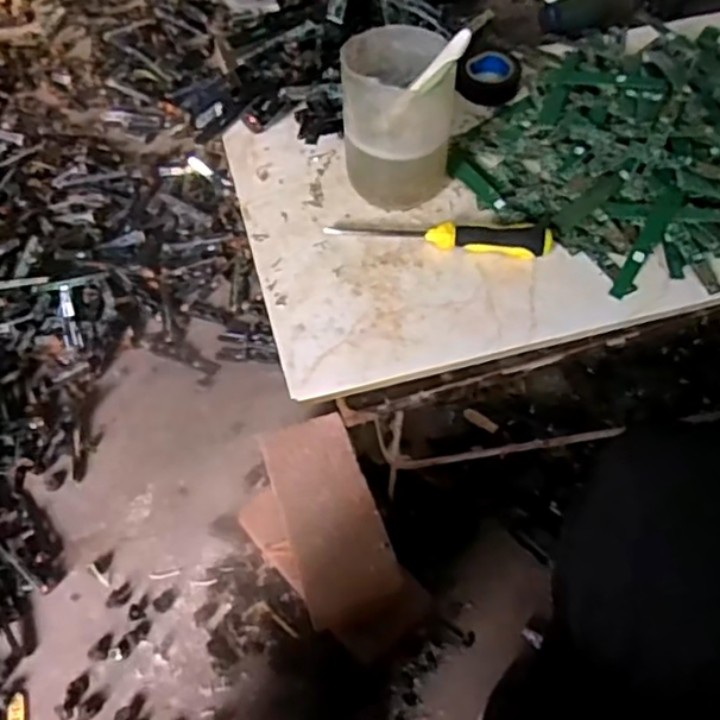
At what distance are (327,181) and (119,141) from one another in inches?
28.50

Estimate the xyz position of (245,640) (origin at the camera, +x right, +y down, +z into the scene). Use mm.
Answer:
(-122, 299, 788)

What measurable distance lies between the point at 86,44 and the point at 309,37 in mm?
810

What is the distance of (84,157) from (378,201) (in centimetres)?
76.5

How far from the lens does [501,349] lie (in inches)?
18.93

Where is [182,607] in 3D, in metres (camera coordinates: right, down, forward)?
(-0.195, 0.272, 0.813)

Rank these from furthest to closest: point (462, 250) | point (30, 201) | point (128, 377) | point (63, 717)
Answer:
point (30, 201) > point (128, 377) > point (63, 717) > point (462, 250)

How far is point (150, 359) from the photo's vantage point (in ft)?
3.18

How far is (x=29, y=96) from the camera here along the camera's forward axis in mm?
1204

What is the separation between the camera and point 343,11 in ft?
2.02

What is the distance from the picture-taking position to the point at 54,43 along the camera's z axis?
1.26 metres

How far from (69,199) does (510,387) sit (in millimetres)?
687

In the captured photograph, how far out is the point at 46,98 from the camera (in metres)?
1.21

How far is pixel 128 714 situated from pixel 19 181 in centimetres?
76.1

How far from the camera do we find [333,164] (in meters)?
0.56

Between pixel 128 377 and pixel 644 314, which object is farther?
pixel 128 377

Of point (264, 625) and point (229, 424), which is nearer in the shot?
point (264, 625)

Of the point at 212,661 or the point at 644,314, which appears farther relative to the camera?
the point at 212,661

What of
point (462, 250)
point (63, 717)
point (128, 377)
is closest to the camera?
point (462, 250)

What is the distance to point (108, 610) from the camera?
0.81 m

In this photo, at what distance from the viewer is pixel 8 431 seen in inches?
34.94

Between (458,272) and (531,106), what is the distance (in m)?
0.17

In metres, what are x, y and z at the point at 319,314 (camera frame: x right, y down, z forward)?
(-0.027, -0.030, 0.492)
